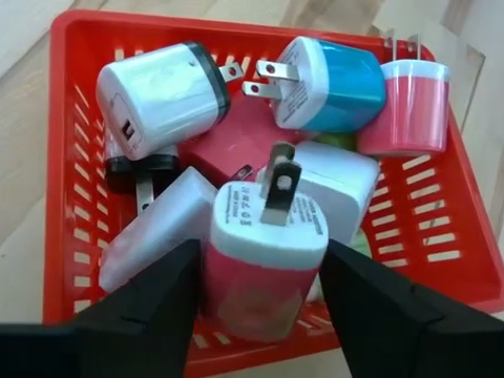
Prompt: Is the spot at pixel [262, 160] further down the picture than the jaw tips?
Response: No.

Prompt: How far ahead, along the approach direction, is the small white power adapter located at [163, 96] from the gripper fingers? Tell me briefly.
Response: Approximately 6mm.

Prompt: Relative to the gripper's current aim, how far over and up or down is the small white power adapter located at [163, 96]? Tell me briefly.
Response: About 30mm to the left and 48mm up.

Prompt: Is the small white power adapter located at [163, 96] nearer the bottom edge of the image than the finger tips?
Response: No.

